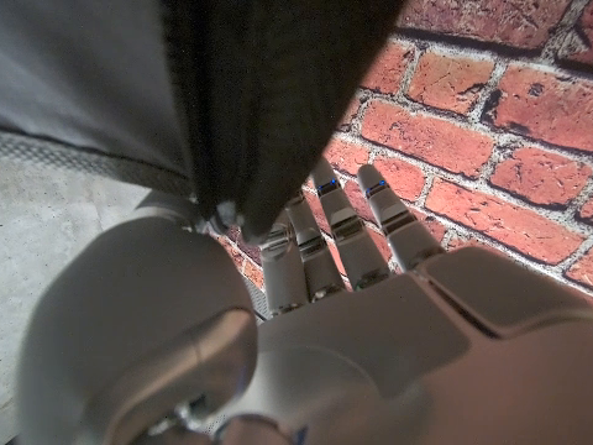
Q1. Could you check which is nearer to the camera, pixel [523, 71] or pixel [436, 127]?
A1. Pixel [523, 71].

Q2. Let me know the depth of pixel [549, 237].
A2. 354 millimeters.

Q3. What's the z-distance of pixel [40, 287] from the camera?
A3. 863 millimeters.

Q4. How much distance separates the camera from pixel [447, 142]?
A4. 382 millimeters.

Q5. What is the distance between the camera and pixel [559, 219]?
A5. 341 millimeters.

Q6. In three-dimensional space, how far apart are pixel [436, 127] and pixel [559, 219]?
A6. 179 millimeters.

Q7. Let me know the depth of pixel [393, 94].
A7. 403 millimeters.

